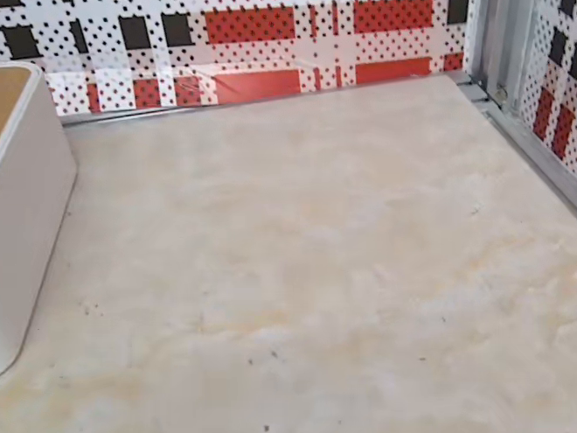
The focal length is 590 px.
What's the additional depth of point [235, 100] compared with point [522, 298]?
Around 23.4 cm, I think.

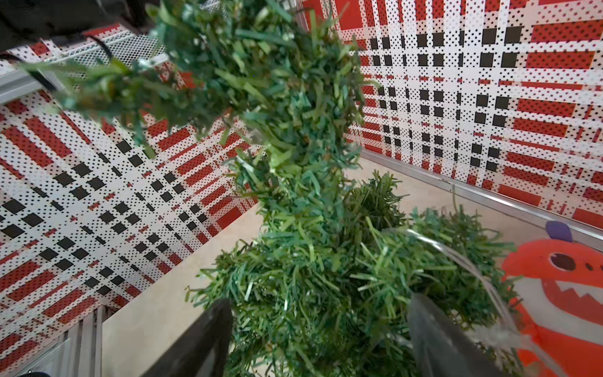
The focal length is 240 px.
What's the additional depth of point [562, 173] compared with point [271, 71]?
Around 28.8 cm, I think.

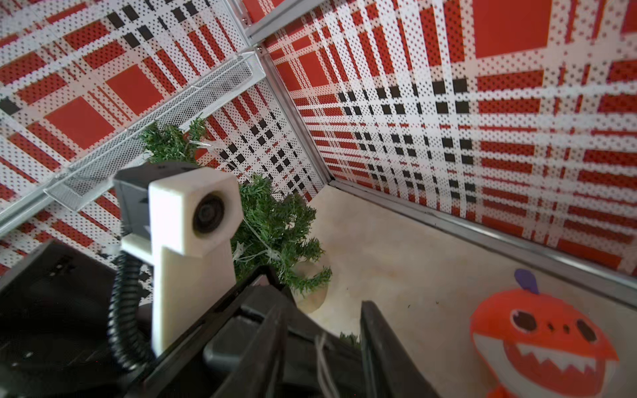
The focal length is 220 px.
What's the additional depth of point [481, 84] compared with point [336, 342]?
Around 19.8 cm, I think.

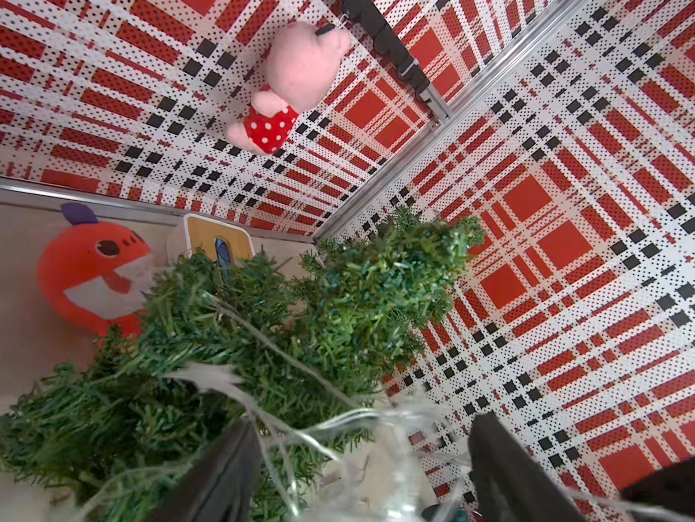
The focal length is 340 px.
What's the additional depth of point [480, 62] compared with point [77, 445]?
Around 49.4 cm, I think.

